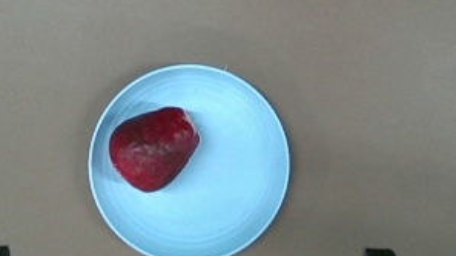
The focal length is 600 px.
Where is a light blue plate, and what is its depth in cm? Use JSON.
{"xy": [224, 198], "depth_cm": 60.4}
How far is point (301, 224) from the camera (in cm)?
61.7
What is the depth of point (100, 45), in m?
0.610
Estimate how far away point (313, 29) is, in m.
0.620
